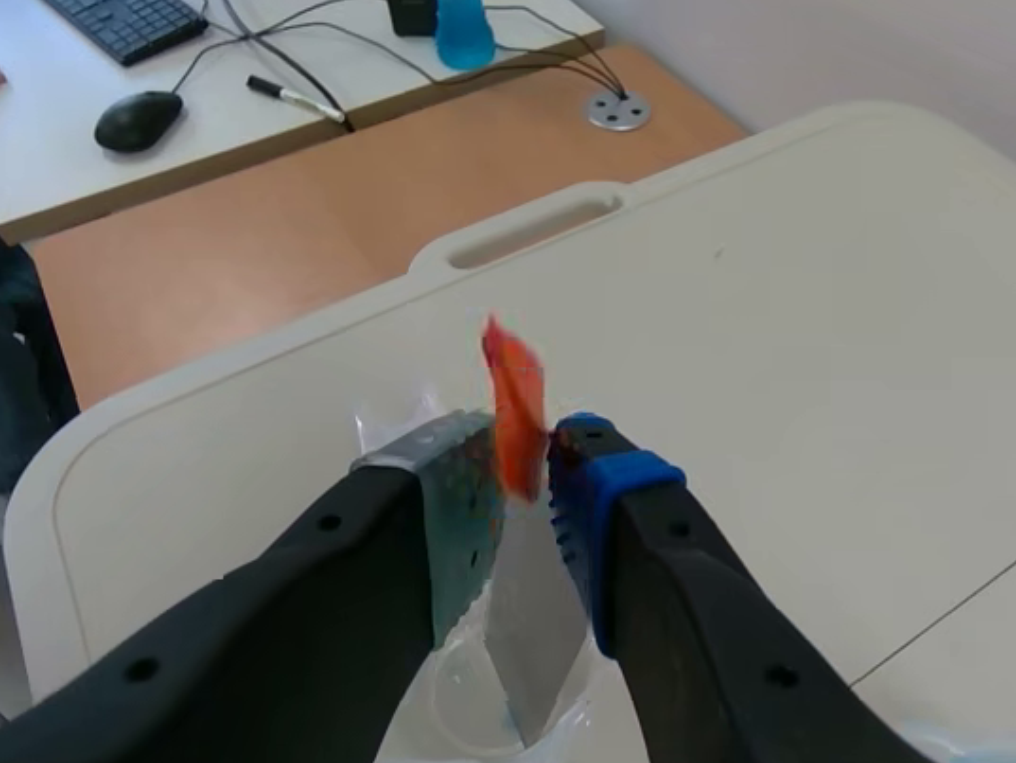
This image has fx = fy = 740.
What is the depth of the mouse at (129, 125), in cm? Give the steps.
True size ≈ 9.0 cm
Edges: (94, 137), (182, 107)
Size in the image = sqrt((182 - 94)^2 + (137 - 107)^2) = 93 px
Depth = focal length * true size / size in the image = 740 * 9.0 / 93 = 71.6 cm
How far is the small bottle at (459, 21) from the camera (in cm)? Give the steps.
True size ≈ 5.5 cm
Edges: (437, 21), (487, 21)
Size in the image = 487 - 437 = 50 px
Depth = focal length * true size / size in the image = 740 * 5.5 / 50 = 81.4 cm
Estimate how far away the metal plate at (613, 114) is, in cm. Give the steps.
True size ≈ 7.1 cm
Edges: (585, 109), (649, 114)
Size in the image = sqrt((649 - 585)^2 + (114 - 109)^2) = 64 px
Depth = focal length * true size / size in the image = 740 * 7.1 / 64 = 82.1 cm
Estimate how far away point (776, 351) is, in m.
0.346
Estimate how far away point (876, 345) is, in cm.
34.8
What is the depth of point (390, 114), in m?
0.816
